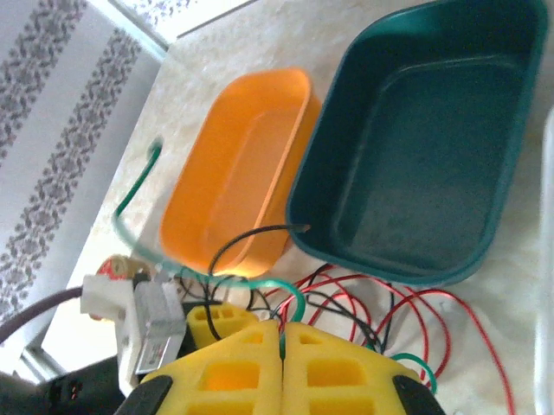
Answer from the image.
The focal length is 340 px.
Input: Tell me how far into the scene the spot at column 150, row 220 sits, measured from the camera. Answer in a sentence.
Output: Seen from the camera, the spot at column 150, row 220 lies at a depth of 0.560 m.
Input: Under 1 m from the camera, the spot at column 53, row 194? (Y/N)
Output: Y.
